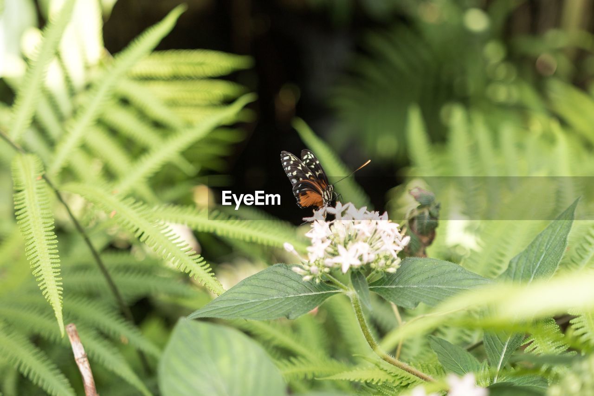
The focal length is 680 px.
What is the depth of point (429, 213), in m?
0.404
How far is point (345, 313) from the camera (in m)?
0.522
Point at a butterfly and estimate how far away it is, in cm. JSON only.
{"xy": [307, 179], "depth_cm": 41.4}
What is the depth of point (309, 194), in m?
0.422
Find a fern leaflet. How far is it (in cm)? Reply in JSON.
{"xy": [37, 229], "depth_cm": 40.7}
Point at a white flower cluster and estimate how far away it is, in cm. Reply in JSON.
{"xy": [350, 241], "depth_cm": 35.0}
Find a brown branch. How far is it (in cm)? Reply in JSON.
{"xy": [81, 361], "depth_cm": 35.5}
